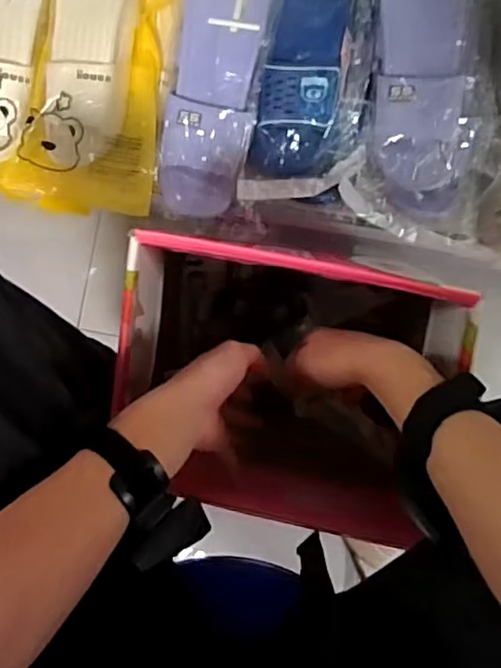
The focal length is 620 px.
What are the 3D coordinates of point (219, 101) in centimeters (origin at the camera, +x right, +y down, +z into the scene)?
(-4.1, -29.8, 76.7)

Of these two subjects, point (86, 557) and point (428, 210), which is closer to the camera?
point (86, 557)

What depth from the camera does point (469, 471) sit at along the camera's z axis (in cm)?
40.2

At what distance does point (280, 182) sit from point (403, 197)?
0.164 meters

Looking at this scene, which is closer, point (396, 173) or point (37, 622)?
point (37, 622)

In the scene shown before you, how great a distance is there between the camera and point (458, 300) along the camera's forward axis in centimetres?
52.6

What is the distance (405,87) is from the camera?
2.513 ft

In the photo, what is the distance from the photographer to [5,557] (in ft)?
1.145

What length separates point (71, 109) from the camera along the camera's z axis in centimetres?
75.6

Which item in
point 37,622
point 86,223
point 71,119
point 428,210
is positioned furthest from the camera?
point 86,223

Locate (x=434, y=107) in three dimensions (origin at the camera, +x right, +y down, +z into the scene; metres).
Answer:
(0.223, -0.278, 0.761)

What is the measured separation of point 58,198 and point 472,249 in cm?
55.9

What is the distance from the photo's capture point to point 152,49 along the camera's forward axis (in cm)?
79.3

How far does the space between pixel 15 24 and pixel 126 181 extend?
0.244 m

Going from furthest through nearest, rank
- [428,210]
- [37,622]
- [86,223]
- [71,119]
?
[86,223] > [428,210] > [71,119] > [37,622]

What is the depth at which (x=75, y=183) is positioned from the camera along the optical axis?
31.22 inches

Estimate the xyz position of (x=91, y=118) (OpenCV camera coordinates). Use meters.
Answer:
(-0.204, -0.277, 0.759)

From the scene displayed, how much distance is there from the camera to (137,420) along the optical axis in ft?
1.452

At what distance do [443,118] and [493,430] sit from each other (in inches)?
18.84

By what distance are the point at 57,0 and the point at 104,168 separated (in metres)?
0.226

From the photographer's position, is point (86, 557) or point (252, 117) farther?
point (252, 117)

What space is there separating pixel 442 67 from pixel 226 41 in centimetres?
26.9

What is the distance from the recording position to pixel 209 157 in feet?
2.544
